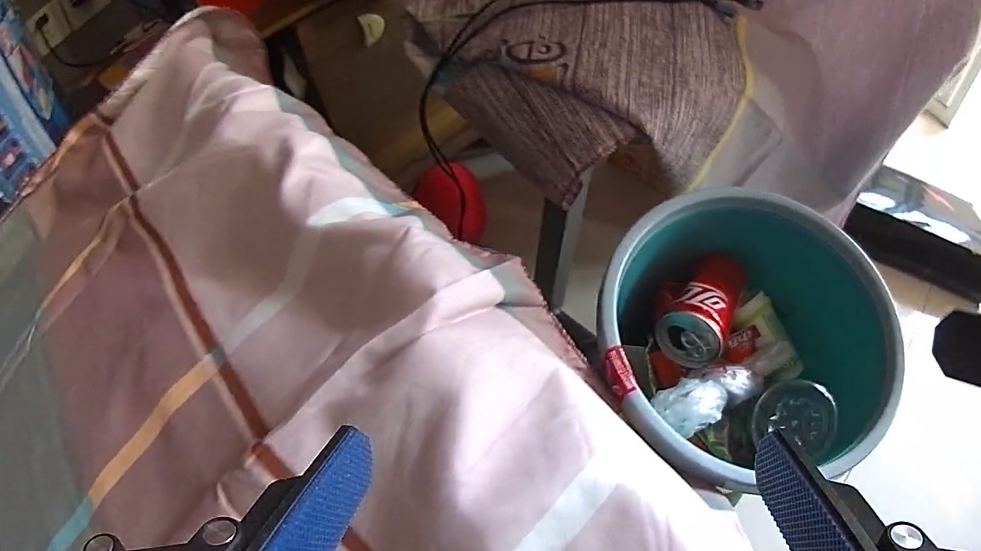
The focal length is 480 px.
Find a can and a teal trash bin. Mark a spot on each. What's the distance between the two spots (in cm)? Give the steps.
Can: at (694, 332), depth: about 35.9 cm
Teal trash bin: at (830, 296), depth: about 37.3 cm
Offset in the image plane: about 13.5 cm
Depth offset = 37.3 - 35.9 = 1.4 cm
Distance = sqrt(offset in the image plane^2 + depth offset^2) = sqrt(13.5^2 + 1.4^2) = 13.6 cm
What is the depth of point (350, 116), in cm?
59.7
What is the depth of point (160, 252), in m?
0.26
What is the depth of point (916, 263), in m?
0.85
